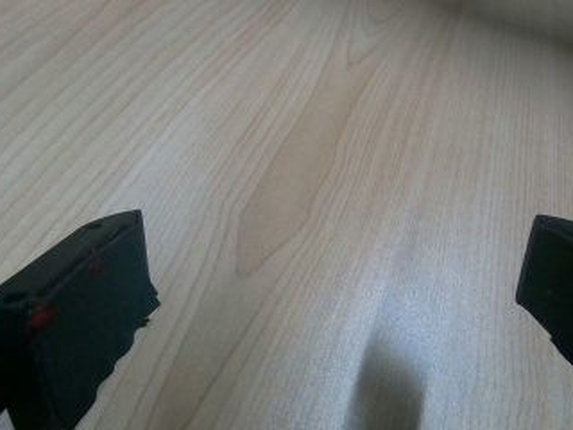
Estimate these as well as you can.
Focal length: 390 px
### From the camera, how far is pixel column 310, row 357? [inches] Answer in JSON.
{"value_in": 4.6}

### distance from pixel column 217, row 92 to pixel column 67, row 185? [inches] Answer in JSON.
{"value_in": 2.9}

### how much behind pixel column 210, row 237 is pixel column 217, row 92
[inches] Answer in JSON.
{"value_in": 1.6}

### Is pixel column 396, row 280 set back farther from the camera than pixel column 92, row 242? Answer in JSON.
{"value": true}

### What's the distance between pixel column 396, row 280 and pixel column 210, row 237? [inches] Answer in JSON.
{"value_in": 2.6}

